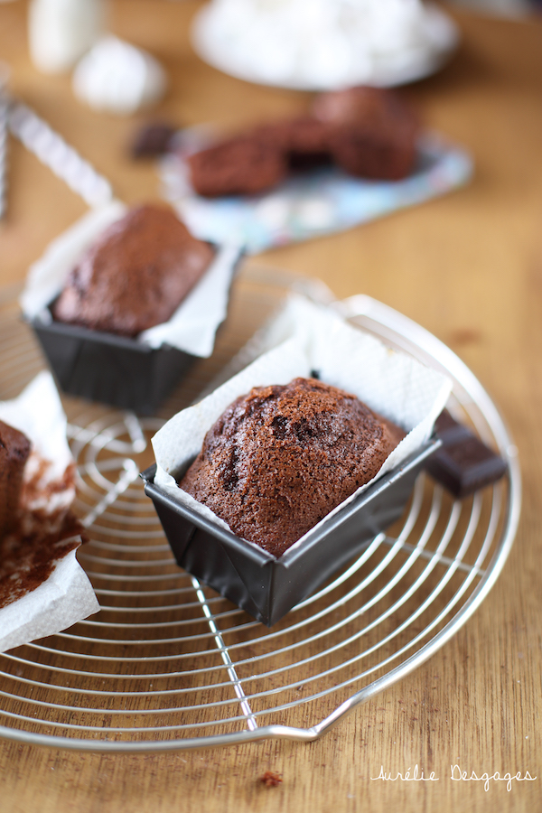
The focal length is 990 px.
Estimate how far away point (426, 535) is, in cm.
34.5
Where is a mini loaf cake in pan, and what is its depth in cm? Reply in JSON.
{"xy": [293, 459], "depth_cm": 30.4}
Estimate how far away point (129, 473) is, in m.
0.37
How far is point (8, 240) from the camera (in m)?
0.49
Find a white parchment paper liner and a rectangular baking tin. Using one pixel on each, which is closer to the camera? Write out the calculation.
White parchment paper liner: pixel (333, 367), depth ≈ 34.5 cm
Rectangular baking tin: pixel (298, 562), depth ≈ 28.5 cm
Comparison: 28.5 < 34.5
Closer: rectangular baking tin
